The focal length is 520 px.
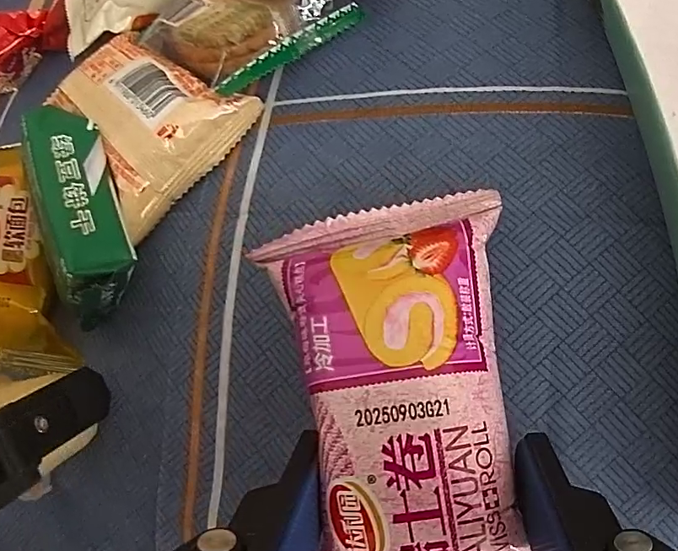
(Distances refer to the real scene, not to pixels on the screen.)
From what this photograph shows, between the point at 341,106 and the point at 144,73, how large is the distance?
77mm

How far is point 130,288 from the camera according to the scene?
181 millimetres

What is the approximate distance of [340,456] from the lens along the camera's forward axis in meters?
0.10

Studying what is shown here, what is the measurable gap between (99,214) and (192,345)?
5.3 cm

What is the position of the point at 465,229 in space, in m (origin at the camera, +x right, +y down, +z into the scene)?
(0.028, -0.010, 0.114)

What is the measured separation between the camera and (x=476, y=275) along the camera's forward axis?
0.11m

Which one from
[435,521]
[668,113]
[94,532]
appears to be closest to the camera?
[435,521]

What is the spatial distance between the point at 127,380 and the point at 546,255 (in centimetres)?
14.4

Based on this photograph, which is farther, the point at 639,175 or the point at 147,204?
the point at 147,204

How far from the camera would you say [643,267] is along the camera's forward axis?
125mm

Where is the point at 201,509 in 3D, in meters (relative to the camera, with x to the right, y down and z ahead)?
(-0.046, 0.073, 0.149)

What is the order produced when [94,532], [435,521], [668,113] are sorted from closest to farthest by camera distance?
[435,521] → [668,113] → [94,532]

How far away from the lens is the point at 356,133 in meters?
0.17

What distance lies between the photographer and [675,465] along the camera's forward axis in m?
0.11

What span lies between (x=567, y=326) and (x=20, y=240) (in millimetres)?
192

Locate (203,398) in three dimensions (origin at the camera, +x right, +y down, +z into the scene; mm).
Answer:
(-44, 38, 159)

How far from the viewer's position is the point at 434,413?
0.333 feet

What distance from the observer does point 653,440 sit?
0.368 feet

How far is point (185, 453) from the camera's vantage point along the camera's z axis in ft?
0.51

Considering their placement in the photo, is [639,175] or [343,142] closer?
[639,175]

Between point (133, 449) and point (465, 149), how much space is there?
0.486 feet

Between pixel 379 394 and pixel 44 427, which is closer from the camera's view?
pixel 379 394

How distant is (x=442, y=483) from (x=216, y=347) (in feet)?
0.30
